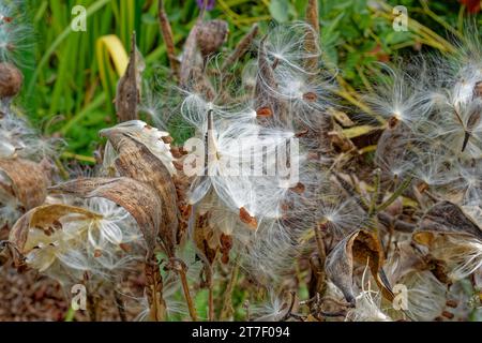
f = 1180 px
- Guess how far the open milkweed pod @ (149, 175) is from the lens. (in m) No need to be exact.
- Roughly 0.71 m.
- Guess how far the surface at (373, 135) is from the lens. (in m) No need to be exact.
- Roughly 0.89 m.
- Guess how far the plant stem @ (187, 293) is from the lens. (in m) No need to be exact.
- Roughly 0.76 m.
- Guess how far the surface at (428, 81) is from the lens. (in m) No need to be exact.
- Roughly 0.81 m.
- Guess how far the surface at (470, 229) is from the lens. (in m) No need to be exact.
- Roughly 0.76 m.
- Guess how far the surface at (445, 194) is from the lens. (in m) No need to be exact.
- Roughly 0.84 m.
